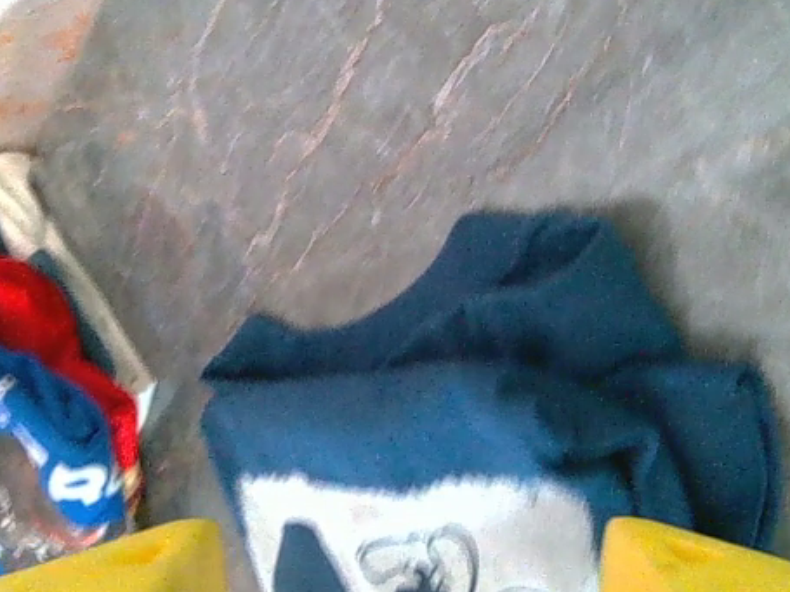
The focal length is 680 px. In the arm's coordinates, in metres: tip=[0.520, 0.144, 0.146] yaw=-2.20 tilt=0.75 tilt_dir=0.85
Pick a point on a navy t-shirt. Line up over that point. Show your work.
Navy t-shirt: pixel (490, 459)
Going straight down, the gripper lands at: (727, 299)
Gap right in the picture ≈ -0.045 m
Gap up in the picture ≈ -0.051 m
Picture right, in the arm's axes = (cos(yaw), sin(yaw)) = (cos(-2.20), sin(-2.20)) = (-0.589, -0.808)
Picture up, in the arm's axes = (-sin(yaw), cos(yaw)) = (0.808, -0.589)
Move = gap right * picture right + gap up * picture up = -0.045 * (-0.589, -0.808) + (-0.051) * (0.808, -0.589) = (-0.015, 0.066) m
Goal = tip + move = (0.520, 0.144) + (-0.015, 0.066) = (0.505, 0.210) m
Distance to move = sqrt((-0.015)^2 + 0.066^2) = 0.068 m
Lined up to begin with (within 0.02 m)? 0.068 >= 0.02, so no
